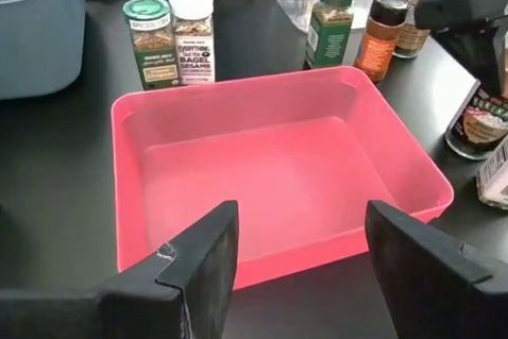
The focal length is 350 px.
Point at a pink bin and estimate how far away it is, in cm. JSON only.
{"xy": [270, 172], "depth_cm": 35.6}
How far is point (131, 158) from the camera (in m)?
0.320
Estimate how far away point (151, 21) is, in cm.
33.7
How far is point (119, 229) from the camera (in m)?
0.229
